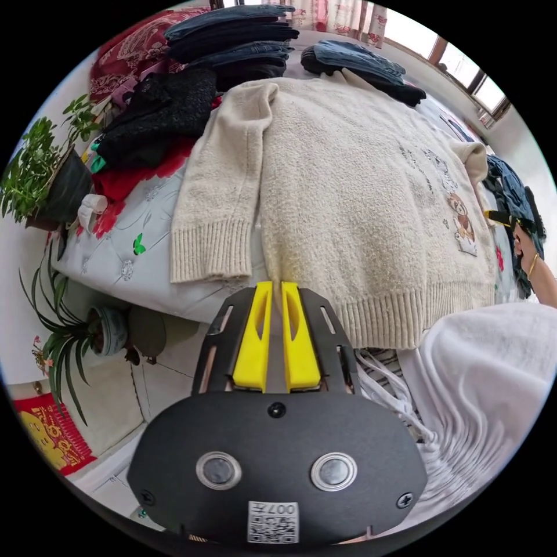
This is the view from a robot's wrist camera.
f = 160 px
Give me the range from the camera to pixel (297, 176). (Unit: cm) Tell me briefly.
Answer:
The z-distance from the camera to pixel (297, 176) is 17.0 centimeters.
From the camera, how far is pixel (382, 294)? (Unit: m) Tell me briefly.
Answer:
The camera is separated from pixel (382, 294) by 0.152 meters.
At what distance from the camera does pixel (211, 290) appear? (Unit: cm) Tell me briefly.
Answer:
The camera is separated from pixel (211, 290) by 17.8 centimeters.
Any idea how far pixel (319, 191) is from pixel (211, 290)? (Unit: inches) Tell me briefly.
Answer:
Going straight from pixel (319, 191) to pixel (211, 290) covers 6.7 inches.
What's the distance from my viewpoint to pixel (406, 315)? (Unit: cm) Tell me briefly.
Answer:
The camera is separated from pixel (406, 315) by 14.3 centimeters.
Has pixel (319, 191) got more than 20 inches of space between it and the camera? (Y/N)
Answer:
N.
